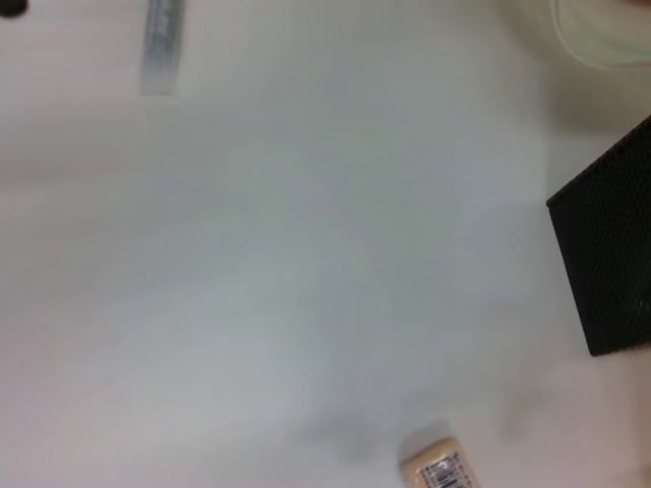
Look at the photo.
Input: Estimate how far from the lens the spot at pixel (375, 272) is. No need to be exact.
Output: 0.26 m
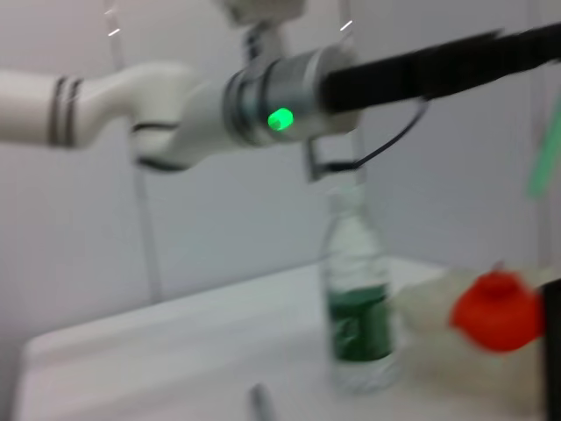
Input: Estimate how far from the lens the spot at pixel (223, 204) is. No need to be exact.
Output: 0.92 m
